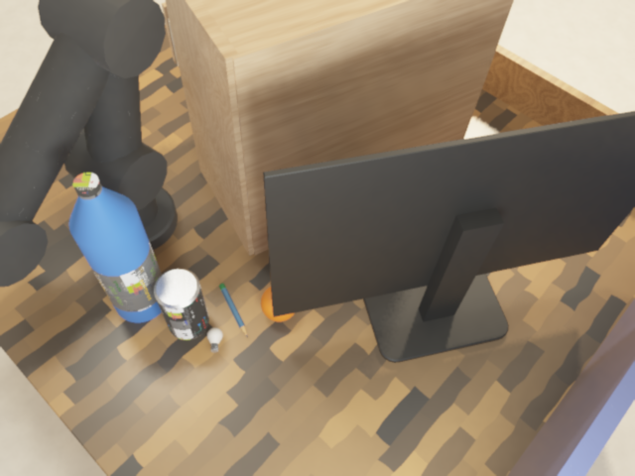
How far away does the monitor near 444,226 sit from the point where this was shot?
A: 1371 mm
B: 764 mm
C: 2462 mm
B
How far away does the pencil near 233,308 sit from the point where this was shot?
A: 959 mm
B: 1942 mm
C: 7967 mm
D: 3933 mm
A
How far away does the bottle near 115,248 sit from the point where this was shot?
A: 1224 mm
B: 1955 mm
C: 766 mm
C
How far away does the bulb near 214,338 sit from the point where this was shot?
A: 918 mm
B: 475 mm
A
How far away does the spot at pixel 82,416 sit from the point where this was shot?
A: 866 mm
B: 421 mm
A
